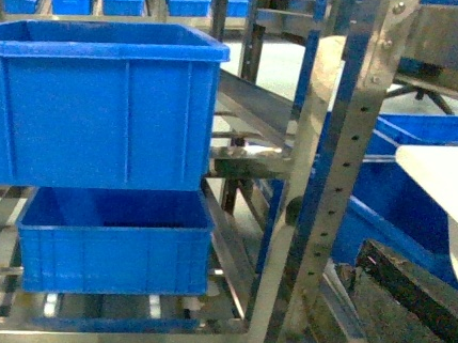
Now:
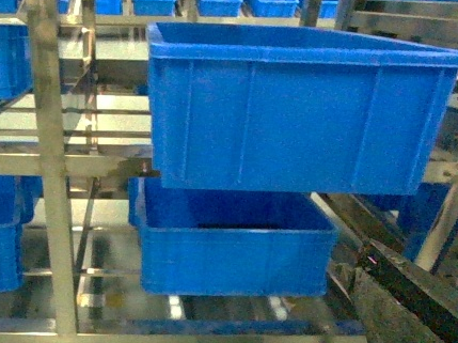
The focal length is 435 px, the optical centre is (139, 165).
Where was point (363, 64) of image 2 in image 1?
[100, 59]
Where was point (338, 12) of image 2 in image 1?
[248, 10]
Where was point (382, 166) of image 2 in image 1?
[155, 161]
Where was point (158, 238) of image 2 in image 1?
[32, 236]
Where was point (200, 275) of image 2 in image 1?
[78, 272]
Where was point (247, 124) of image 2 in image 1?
[6, 119]
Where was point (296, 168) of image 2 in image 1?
[69, 163]
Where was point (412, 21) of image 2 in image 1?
[293, 20]
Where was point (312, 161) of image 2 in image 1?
[83, 157]
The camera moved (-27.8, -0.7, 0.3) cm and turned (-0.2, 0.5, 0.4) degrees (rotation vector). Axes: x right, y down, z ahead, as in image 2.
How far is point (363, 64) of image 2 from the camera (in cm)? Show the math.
Match in image 1: (100, 59)
Lens distortion: small
Without the rotation = (100, 59) rotated by (0.2, -0.5, -0.4) degrees = (95, 58)
Parallax in x = 95 - 363 = -268 px
Pixels from centre = 95 - 139 = -44 px
Depth = (focal length · move right - pixels from centre · move ahead) / parallax = (435 · (-27.8) - (-44) · 0.3) / (-268) = (-12093 - (-13.2)) / (-268) = -12079.8 / (-268) = 45.1 cm
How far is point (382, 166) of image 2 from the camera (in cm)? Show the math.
Match in image 1: (155, 161)
Lens distortion: small
Without the rotation = (155, 161) rotated by (0.2, -0.5, -0.4) degrees = (151, 159)
Parallax in x = 151 - 382 = -231 px
Pixels from centre = 151 - 139 = 12 px
Depth = (focal length · move right - pixels from centre · move ahead) / parallax = (435 · (-27.8) - 12 · 0.3) / (-231) = (-12093 - 3.6) / (-231) = -12096.6 / (-231) = 52.4 cm
